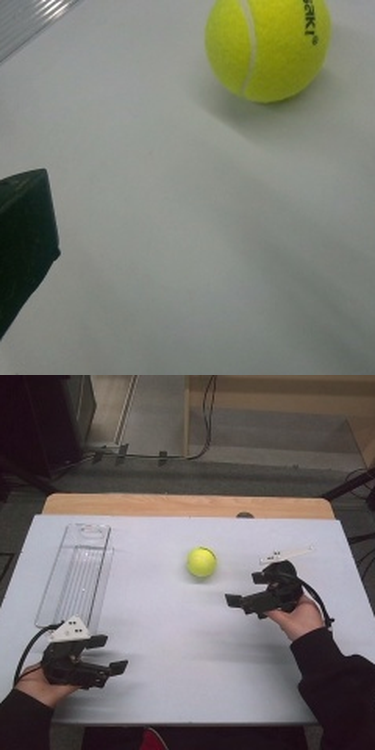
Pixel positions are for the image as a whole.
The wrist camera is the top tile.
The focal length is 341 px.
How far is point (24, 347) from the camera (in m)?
0.175
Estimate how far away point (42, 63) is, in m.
0.285
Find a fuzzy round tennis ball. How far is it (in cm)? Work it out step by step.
Location: (267, 47)
Endpoints: (207, 51), (327, 51)
Apparent span = 327 − 207 = 120 px
True span ≈ 6.0 cm
Distance = focal length × true span ÷ apparent span = 341 × 6.0 ÷ 120 = 17.1 cm
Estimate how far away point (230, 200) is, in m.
0.185
